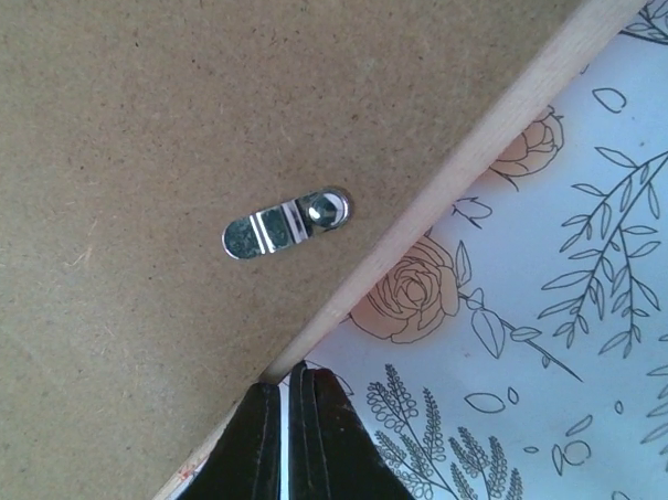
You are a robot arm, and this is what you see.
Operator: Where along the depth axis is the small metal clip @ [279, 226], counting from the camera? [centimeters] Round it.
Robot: about 10cm
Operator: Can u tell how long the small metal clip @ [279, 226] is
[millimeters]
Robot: about 29mm
